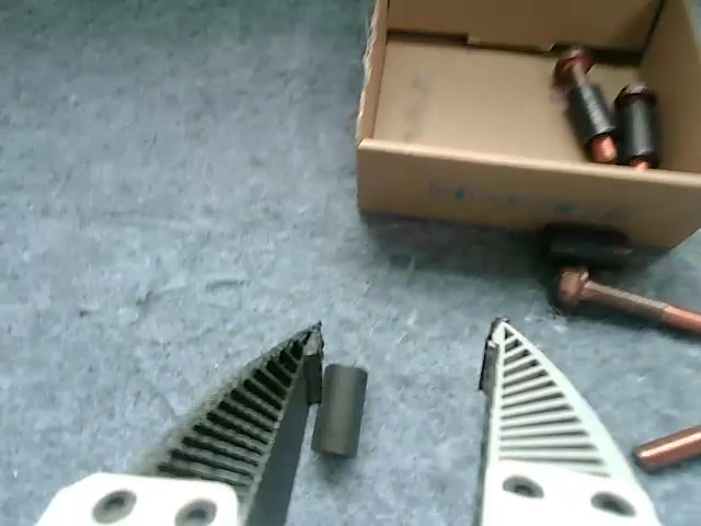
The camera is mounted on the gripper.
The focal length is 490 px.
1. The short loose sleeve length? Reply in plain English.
The estimated length of the short loose sleeve is 3.3 cm.
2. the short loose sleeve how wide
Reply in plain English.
The real width of the short loose sleeve is roughly 1.7 cm.
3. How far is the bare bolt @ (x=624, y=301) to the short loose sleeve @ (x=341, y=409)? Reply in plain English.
Between the bare bolt and the short loose sleeve, the distance is 12.8 cm.
